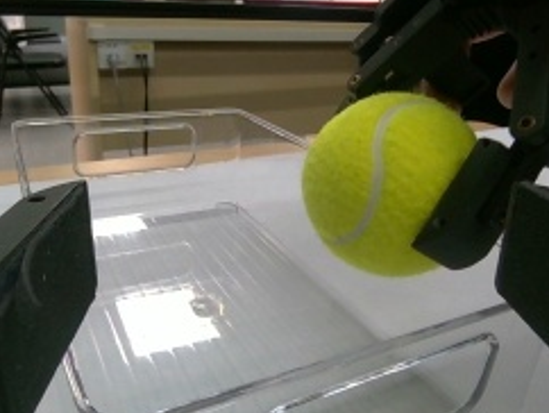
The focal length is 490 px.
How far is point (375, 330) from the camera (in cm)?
26.6
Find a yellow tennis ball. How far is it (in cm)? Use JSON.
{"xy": [382, 198], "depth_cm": 15.7}
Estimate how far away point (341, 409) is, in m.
0.21
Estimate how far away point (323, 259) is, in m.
0.33
